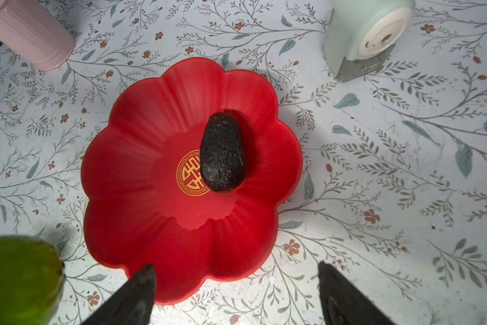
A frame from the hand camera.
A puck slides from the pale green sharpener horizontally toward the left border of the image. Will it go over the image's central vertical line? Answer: yes
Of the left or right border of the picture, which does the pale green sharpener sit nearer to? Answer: right
